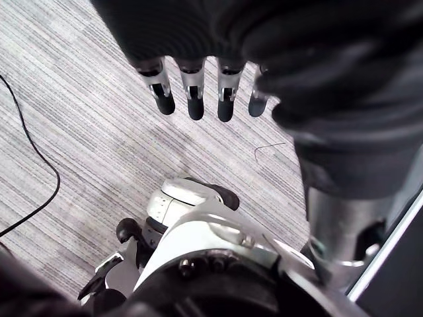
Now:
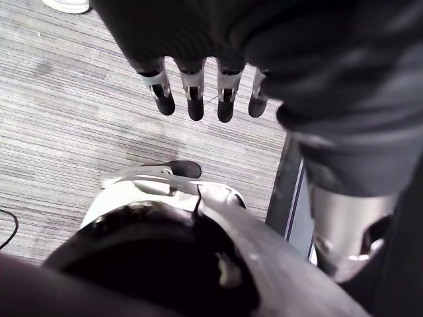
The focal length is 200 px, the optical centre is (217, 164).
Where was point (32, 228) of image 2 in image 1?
[71, 192]
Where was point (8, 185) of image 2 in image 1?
[71, 147]
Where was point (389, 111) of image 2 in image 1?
on the gripper
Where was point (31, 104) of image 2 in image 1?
[123, 88]
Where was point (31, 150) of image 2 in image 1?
[104, 126]
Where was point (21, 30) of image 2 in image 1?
hidden
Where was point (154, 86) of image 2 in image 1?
on the gripper
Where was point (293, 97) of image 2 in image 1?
on the gripper
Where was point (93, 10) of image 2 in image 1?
hidden
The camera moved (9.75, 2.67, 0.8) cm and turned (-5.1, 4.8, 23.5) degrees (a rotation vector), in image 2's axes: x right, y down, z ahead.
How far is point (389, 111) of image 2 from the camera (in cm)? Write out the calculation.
Match in image 1: it moves with the camera, so can't triangulate
Depth by eye ≈ 5.2 cm
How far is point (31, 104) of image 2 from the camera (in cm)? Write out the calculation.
Match in image 1: (123, 88)
Lens distortion: small
With the camera's turn undone = (123, 88) rotated by (5.1, -4.8, -23.5) degrees = (70, 115)
Parallax in x = 70 - 31 = 39 px
Pixels from centre = 70 - 217 = -147 px
Depth = (focal length * move right - pixels from centre * move ahead) / parallax = (200 * 9.75 - (-147) * 0.8) / 39 = (1950 - (-117.6)) / 39 = 2067.6 / 39 = 53.0 cm
